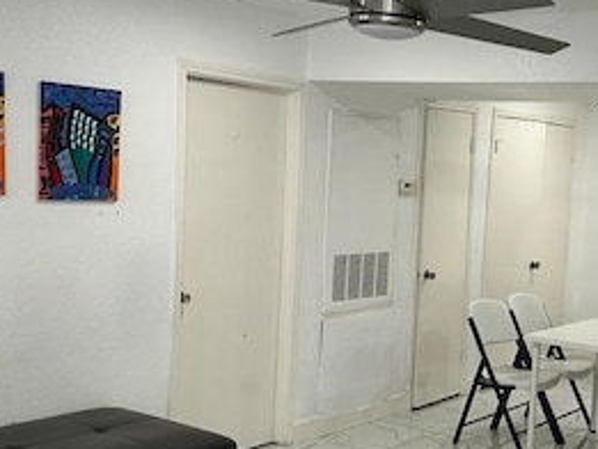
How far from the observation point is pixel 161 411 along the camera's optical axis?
4.97m

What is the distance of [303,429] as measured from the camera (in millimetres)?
5740

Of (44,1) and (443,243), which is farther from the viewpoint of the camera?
(443,243)

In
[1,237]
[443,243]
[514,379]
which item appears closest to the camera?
[1,237]

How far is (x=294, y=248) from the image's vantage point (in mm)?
5561

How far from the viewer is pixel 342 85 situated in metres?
5.61

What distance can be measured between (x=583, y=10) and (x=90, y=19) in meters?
2.15

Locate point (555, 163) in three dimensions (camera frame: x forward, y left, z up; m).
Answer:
(7.65, -1.97, 0.47)

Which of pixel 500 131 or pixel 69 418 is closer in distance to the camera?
pixel 69 418

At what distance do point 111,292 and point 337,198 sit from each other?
5.25 ft

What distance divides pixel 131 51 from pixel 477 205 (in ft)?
9.90

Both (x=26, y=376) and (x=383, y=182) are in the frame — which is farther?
(x=383, y=182)

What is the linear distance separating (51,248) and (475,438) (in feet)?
9.11

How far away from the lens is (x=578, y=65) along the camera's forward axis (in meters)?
4.55

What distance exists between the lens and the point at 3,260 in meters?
4.28

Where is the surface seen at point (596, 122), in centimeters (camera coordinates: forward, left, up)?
(781, -234, 81)

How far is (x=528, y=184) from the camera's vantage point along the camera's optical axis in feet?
24.2

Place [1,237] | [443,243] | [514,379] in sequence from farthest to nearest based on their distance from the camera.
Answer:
[443,243] → [514,379] → [1,237]

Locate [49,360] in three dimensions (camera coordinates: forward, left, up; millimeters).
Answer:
(4471, 1054, -587)

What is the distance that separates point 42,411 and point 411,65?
243cm

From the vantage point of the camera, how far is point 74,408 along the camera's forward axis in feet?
15.0

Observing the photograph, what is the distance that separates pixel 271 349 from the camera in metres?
5.63

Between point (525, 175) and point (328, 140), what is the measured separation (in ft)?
7.24
